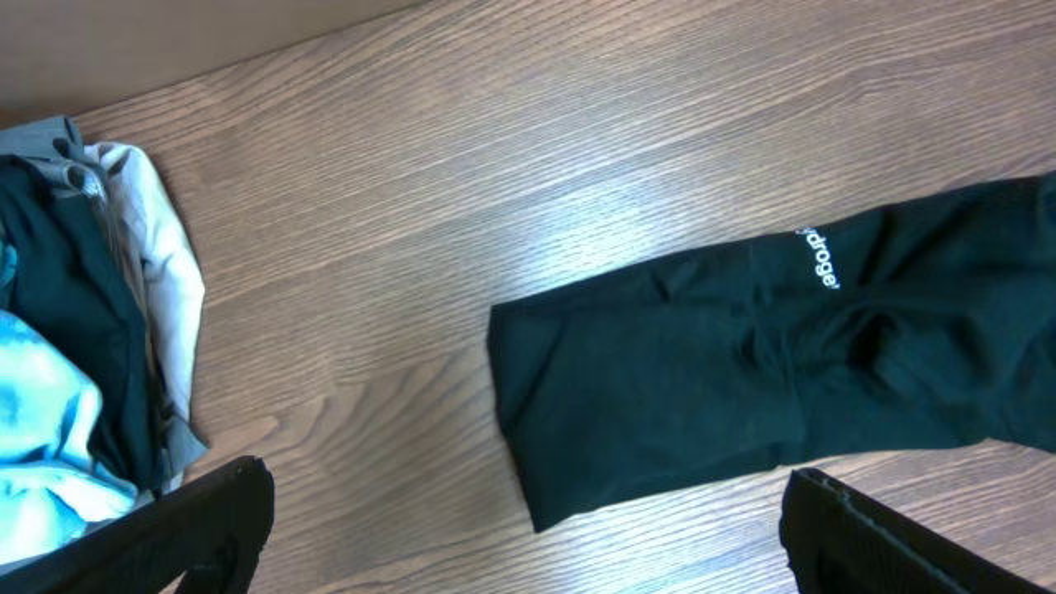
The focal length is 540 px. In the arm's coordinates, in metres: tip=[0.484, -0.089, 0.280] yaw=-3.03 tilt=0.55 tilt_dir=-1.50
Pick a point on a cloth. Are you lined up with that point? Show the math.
Cloth: at (60, 492)
Going straight down, the gripper lands at: (517, 385)
Offset right in the image ~ -0.229 m
Offset up in the image ~ -0.049 m
Image right, in the arm's axes = (cos(yaw), sin(yaw)) = (cos(-3.03), sin(-3.03)) = (-0.994, -0.111)
Image up, in the arm's axes = (-sin(yaw), cos(yaw)) = (0.111, -0.994)
Move = offset right * image right + offset up * image up = -0.229 * (-0.994, -0.111) + (-0.049) * (0.111, -0.994) = (0.222, 0.074) m
New position = tip + move = (0.484, -0.089) + (0.222, 0.074) = (0.706, -0.015) m
Distance to move = sqrt(0.222**2 + 0.074**2) = 0.234 m
Lined up (within 0.02 m)? 0.234 >= 0.02, so no
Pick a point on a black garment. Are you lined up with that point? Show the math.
Black garment: at (71, 297)
Going straight down, the gripper lands at: (517, 385)
Offset right in the image ~ -0.242 m
Offset up in the image ~ 0.050 m
Image right, in the arm's axes = (cos(yaw), sin(yaw)) = (cos(-3.03), sin(-3.03)) = (-0.994, -0.111)
Image up, in the arm's axes = (-sin(yaw), cos(yaw)) = (0.111, -0.994)
Move = offset right * image right + offset up * image up = -0.242 * (-0.994, -0.111) + 0.050 * (0.111, -0.994) = (0.246, -0.023) m
New position = tip + move = (0.484, -0.089) + (0.246, -0.023) = (0.730, -0.112) m
Distance to move = sqrt(0.246**2 + (-0.023)**2) = 0.247 m
Lined up (within 0.02 m)? 0.247 >= 0.02, so no
